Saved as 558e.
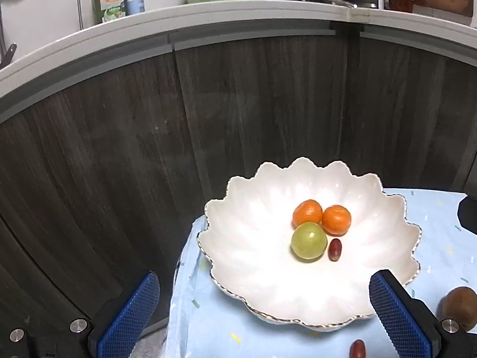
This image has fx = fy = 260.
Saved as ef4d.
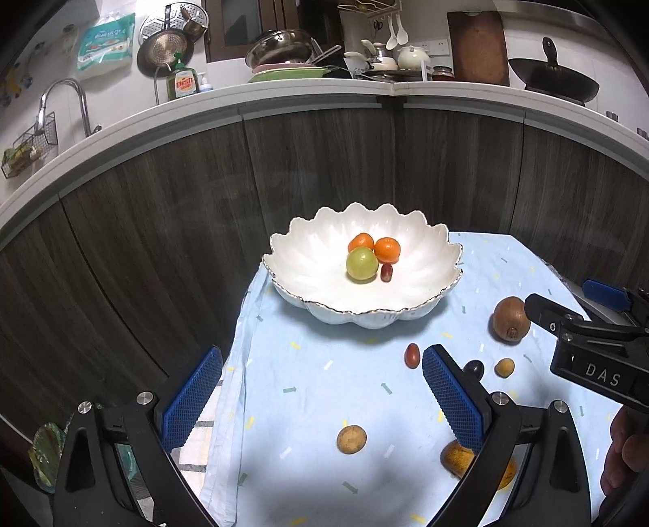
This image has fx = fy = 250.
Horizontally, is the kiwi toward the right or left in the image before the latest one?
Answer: right
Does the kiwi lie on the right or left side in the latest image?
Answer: right
